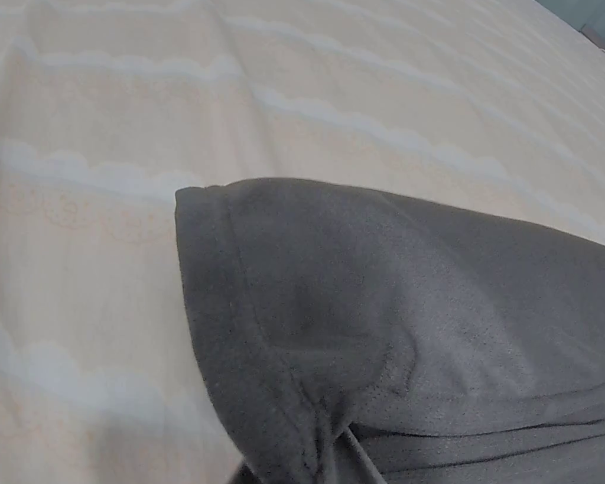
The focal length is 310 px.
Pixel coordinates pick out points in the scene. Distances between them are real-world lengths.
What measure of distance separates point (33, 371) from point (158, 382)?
4.3 centimetres

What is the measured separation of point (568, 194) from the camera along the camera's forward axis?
0.625ft

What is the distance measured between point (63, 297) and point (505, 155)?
0.25 meters

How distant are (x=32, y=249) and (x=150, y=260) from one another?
0.05m

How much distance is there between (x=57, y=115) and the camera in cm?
12.0

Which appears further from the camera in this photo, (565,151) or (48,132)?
(565,151)

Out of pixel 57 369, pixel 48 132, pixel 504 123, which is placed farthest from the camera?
pixel 504 123

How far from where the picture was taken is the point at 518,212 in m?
0.16

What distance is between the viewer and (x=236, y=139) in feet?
0.44

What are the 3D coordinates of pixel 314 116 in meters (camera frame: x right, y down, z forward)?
(0.006, -0.065, 0.154)

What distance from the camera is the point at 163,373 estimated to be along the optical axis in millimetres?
85

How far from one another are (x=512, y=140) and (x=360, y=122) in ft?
0.43

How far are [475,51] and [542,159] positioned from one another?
0.14 meters

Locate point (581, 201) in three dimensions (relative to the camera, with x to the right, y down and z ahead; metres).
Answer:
(0.223, -0.037, 0.194)

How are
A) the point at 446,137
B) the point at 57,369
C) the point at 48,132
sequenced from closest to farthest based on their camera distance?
the point at 57,369, the point at 48,132, the point at 446,137

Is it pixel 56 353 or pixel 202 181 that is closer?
pixel 56 353

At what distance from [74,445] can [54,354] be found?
0.03 meters

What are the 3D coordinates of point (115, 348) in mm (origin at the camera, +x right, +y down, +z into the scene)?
(-60, 33, 85)

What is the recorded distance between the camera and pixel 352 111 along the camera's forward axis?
163mm

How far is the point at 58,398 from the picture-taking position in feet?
0.24

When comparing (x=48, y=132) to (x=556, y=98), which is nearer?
(x=48, y=132)

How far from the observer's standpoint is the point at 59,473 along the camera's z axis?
62 mm

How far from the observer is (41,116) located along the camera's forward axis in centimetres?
11.8
